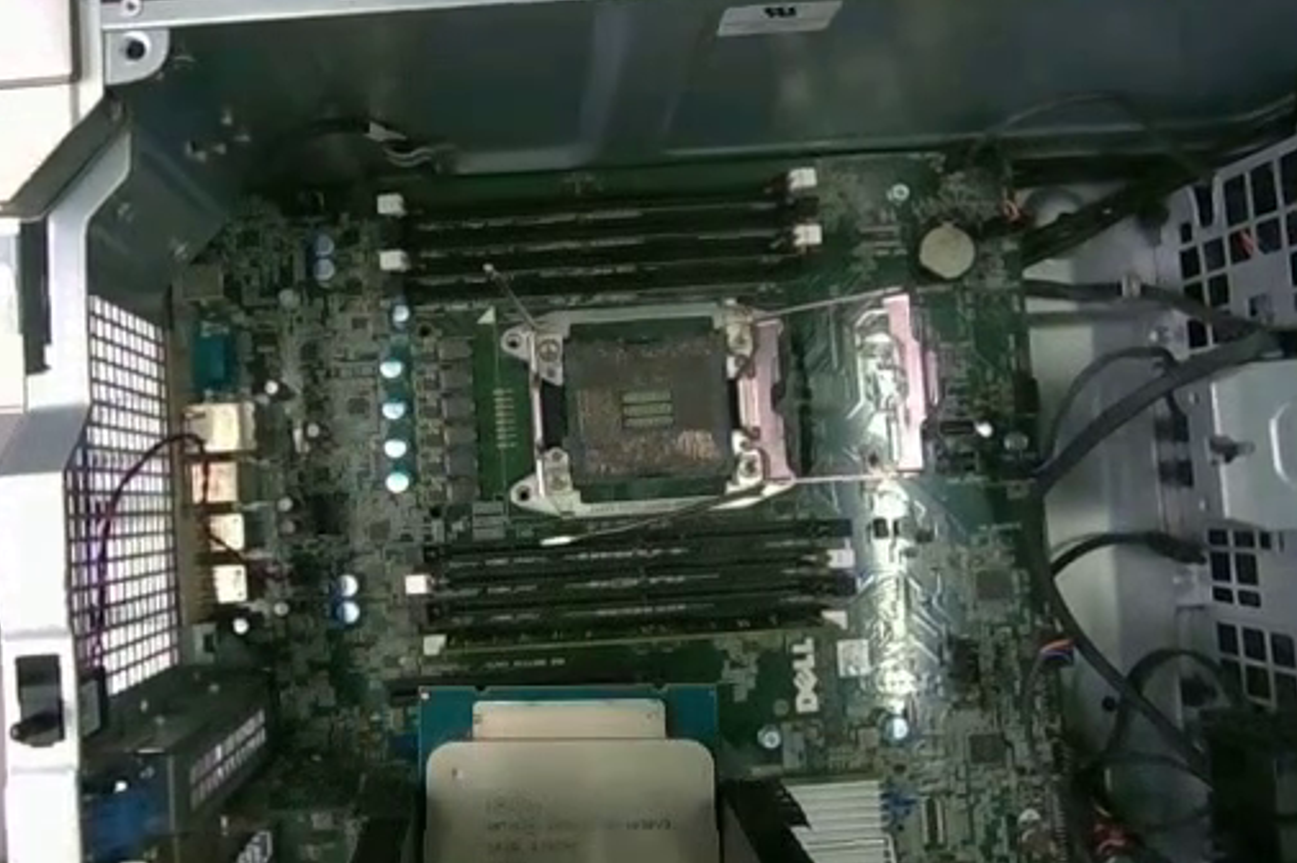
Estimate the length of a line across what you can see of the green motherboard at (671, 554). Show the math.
Real span ~ 28.5 cm
Edge pixels: (247, 583), (1028, 531)
Span in pixels = sqrt((1028 - 247)**2 + (583 - 531)**2) = 783 px
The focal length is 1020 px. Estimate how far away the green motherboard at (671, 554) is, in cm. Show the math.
Depth = focal length * real span / span in pixels = 1020 * 28.5 / 783 = 37.1 cm
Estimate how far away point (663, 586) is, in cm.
36.8
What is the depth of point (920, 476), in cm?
37.2
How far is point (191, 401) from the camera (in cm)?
35.9
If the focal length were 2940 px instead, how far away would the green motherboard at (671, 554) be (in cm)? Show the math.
Depth = focal length * real span / span in pixels = 2940 * 28.5 / 783 = 107.0 cm
